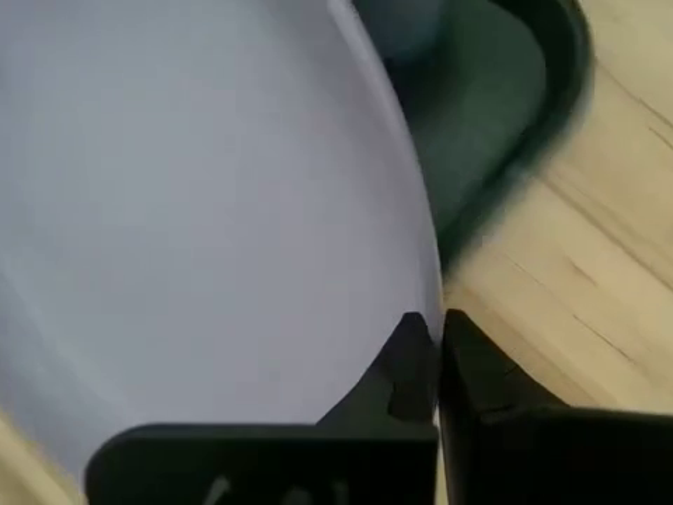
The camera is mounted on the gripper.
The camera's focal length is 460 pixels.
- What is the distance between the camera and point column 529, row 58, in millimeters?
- It's about 270mm away.
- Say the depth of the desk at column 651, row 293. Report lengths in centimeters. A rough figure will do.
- About 25cm.
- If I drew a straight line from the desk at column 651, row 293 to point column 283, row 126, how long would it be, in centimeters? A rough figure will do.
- The distance is about 24cm.
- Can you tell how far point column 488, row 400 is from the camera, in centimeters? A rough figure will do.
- About 6cm from the camera.
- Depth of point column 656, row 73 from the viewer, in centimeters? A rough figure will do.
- 25cm, roughly.
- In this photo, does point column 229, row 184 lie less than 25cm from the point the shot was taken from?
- Yes.
